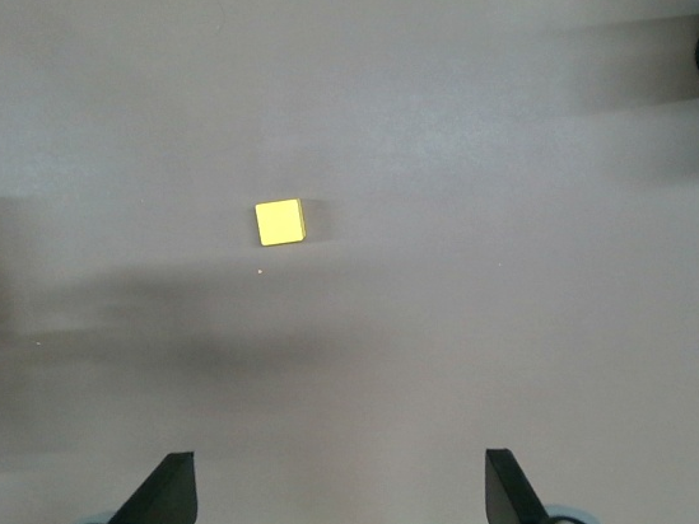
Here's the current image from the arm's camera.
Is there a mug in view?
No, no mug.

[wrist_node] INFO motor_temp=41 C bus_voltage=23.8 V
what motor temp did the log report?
41 C

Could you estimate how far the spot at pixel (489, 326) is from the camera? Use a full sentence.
The spot at pixel (489, 326) lies at roughly 65 cm from the camera.

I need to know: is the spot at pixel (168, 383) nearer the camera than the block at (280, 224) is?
Nope.

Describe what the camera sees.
A yellow block sits on a plain grey surface with soft shadows, and two dark gripper fingers show at the bottom edge.

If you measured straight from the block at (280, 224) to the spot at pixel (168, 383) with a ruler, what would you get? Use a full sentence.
The 3D distance between the block at (280, 224) and the spot at pixel (168, 383) comes to 28 cm.

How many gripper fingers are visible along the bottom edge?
Two

